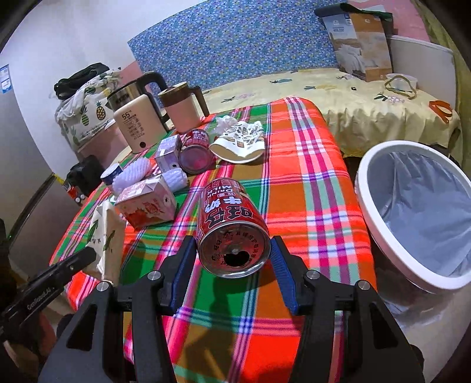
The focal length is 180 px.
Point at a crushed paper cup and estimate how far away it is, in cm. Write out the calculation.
Location: (238, 140)
Edges: (210, 145), (264, 140)
Span in the image = √((264 − 210)² + (145 − 140)²) = 54 px
True span ≈ 8.1 cm
Distance = focal length × true span ÷ span in the image = 180 × 8.1 ÷ 54 = 27.0 cm
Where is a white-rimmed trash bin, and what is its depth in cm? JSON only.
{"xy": [380, 224], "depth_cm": 12.3}
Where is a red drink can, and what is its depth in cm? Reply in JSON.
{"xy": [232, 225], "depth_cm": 10.2}
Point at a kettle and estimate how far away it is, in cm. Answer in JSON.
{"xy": [133, 117], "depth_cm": 43.7}
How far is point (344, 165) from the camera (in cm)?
20.3
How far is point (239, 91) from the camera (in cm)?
104.9
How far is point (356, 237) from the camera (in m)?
0.13
